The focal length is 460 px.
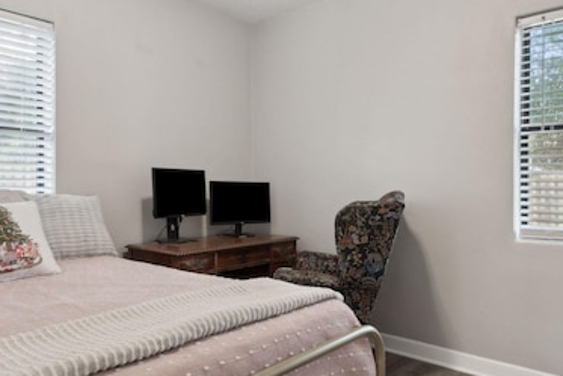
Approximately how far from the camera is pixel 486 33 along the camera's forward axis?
106 inches

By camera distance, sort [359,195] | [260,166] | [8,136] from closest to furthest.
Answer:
[8,136]
[359,195]
[260,166]

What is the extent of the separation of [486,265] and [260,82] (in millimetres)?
2256

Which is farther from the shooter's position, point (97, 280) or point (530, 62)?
point (530, 62)

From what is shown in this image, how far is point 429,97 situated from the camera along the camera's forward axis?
2.91 m

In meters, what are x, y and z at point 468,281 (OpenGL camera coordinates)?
(1.13, -0.56, -2.76)

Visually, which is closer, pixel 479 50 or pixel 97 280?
pixel 97 280

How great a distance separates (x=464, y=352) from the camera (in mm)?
2779

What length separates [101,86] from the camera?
2900 millimetres

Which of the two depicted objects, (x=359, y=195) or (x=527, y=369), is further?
(x=359, y=195)

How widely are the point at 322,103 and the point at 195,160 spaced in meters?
1.05

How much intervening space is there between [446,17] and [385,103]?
2.06 ft

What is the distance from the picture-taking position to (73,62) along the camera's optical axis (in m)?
2.76

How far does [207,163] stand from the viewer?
11.7ft

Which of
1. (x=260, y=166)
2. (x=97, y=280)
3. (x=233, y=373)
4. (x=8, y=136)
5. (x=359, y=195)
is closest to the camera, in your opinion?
(x=233, y=373)

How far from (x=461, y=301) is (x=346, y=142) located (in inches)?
51.2

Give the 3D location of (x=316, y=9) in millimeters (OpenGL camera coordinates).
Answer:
(261, 1347, -3483)

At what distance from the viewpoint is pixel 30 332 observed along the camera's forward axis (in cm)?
107

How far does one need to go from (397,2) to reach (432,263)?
5.65 feet

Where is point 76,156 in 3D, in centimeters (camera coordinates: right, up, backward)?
(-125, 19, -276)

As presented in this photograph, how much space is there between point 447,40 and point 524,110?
64 cm

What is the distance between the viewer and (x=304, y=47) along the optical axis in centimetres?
355

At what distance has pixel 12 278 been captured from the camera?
5.94 feet
